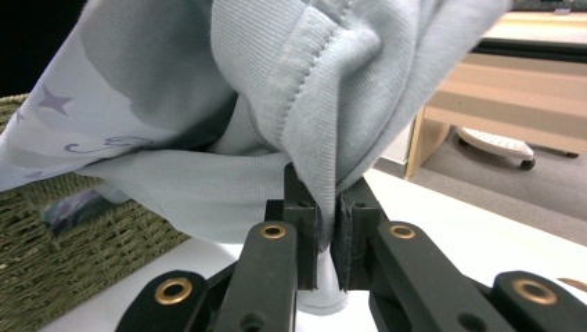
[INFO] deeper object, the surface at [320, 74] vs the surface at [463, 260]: the surface at [463, 260]
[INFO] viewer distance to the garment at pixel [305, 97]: 76 millimetres
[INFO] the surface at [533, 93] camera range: 1056 millimetres
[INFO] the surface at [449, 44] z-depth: 75 millimetres
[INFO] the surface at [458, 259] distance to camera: 311 millimetres
